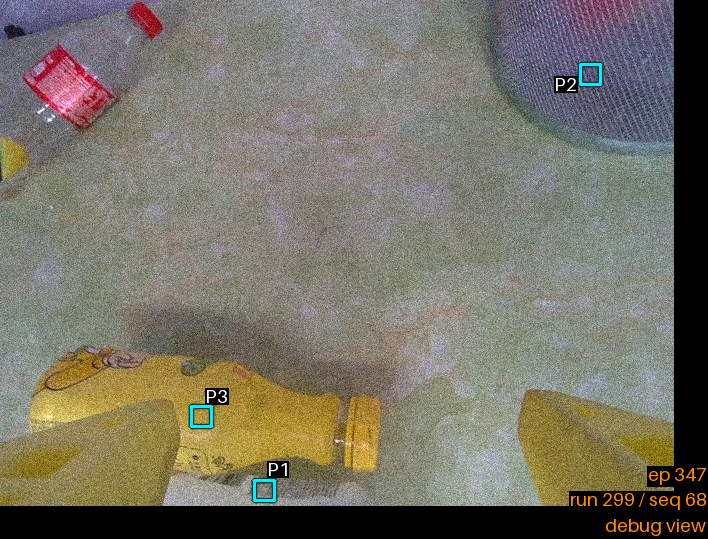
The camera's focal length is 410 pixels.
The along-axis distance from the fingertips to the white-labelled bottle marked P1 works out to 8.2 cm.
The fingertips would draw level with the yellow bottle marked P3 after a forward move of 10.1 cm.
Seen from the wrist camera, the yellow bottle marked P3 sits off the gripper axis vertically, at 10.8 cm down.
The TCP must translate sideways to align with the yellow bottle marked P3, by 8.0 cm to the left.
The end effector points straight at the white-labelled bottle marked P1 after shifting 4.4 cm to the left and 14.4 cm down.
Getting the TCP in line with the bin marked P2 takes 14.3 cm to the right and 6.8 cm up.
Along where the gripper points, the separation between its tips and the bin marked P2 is 18.7 cm.
